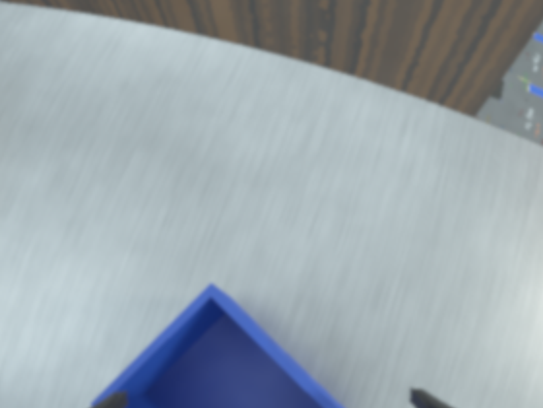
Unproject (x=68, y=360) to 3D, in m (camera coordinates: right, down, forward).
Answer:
(-0.116, 0.087, 0.241)

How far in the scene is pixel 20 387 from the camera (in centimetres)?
23.7

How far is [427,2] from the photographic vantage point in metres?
0.577

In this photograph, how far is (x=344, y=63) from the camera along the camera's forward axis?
79.1cm

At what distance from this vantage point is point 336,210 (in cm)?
25.8

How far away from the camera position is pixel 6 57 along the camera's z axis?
12.05 inches

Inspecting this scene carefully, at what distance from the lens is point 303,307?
0.798 feet

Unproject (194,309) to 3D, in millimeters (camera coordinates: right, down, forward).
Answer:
(-31, 42, 184)

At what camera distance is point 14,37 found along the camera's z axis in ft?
1.021

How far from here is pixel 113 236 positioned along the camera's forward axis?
260mm

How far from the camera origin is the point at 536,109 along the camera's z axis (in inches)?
44.73
